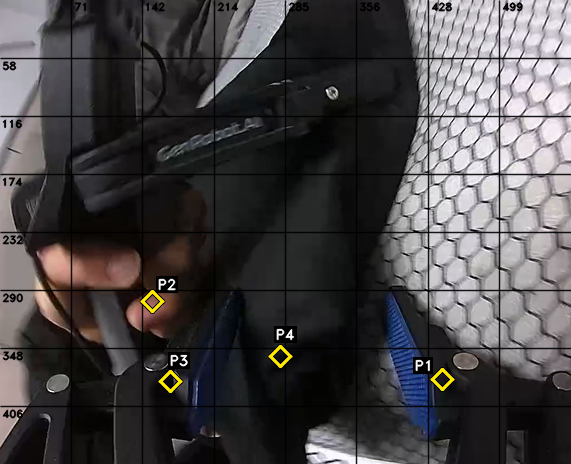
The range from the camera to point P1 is 0.069 metres.
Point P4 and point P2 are 0.056 metres apart.
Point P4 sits 0.114 metres from the camera.
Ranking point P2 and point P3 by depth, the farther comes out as point P2.
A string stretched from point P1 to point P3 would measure 0.062 metres.
